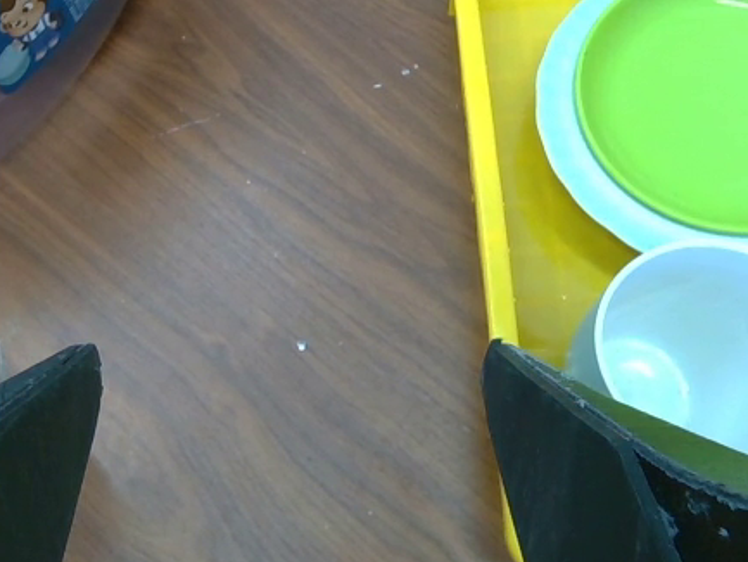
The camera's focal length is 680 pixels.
The white cup at pixel x=709, y=336 sits 230 mm from the gripper's fingertips.
The lateral move that lines the hand up with the plate at pixel x=705, y=68 is 210 mm to the right.
